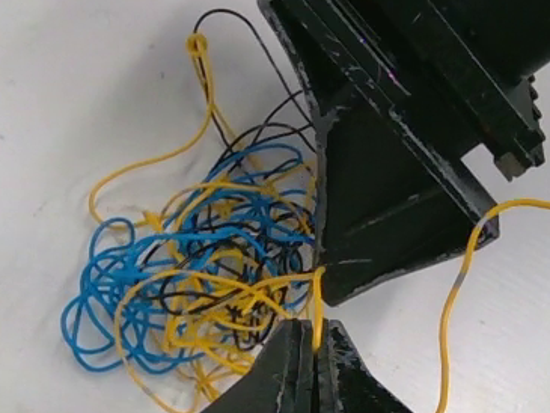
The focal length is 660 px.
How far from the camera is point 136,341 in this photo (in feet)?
0.865

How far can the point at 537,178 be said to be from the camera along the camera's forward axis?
1.089 feet

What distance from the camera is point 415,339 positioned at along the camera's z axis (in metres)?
0.285

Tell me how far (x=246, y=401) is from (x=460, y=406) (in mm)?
211

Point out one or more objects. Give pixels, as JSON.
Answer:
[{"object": "yellow wire", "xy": [318, 296]}, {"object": "loose yellow strand", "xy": [445, 350]}]

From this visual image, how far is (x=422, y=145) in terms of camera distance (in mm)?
187

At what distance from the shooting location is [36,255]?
0.891ft

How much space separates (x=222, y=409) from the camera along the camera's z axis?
0.301ft

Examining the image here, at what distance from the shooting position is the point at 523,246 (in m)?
0.315

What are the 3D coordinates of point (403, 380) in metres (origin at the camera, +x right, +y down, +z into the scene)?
(0.056, 0.076, 0.277)

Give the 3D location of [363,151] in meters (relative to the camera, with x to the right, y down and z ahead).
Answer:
(0.029, -0.017, 0.208)

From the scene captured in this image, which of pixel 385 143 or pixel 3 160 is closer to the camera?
pixel 385 143

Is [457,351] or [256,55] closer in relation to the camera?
[457,351]

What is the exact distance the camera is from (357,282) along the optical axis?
231mm

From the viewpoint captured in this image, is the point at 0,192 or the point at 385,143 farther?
the point at 0,192

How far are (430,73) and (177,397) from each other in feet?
0.516

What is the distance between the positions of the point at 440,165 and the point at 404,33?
0.039 m

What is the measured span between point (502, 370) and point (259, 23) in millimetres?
206
